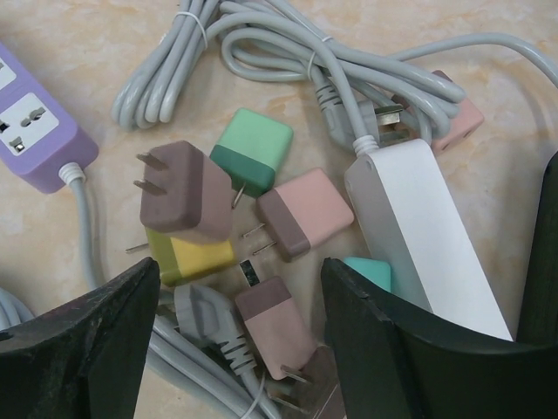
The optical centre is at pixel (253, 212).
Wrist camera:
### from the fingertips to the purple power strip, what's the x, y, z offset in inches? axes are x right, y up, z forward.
-5.1, 2.6, 3.3

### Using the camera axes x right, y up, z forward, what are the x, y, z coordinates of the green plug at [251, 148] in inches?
0.0, 1.5, 9.0

